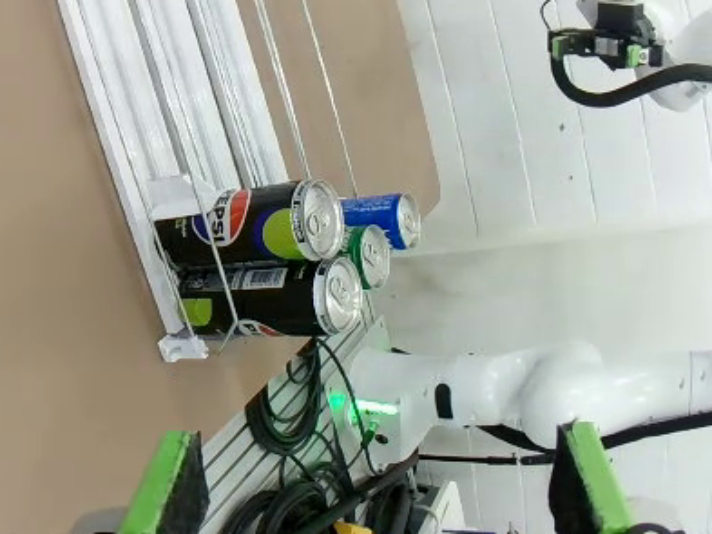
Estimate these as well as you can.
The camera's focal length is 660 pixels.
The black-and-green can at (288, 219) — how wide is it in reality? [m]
About 0.049 m across.

